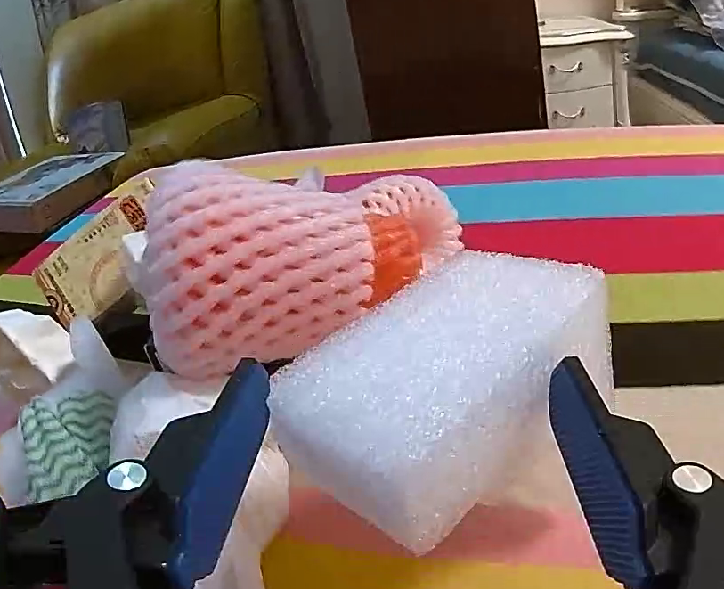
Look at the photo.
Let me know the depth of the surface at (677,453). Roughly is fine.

Somewhere near 18 centimeters.

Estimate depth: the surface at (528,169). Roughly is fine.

The depth is 41 centimeters.

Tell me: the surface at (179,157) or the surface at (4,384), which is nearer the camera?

The closer one is the surface at (4,384).

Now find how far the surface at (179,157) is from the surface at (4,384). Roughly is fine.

It comes to 90 centimeters.

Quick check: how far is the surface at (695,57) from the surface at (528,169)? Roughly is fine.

Somewhere around 127 centimeters.

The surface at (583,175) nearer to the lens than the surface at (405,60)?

yes

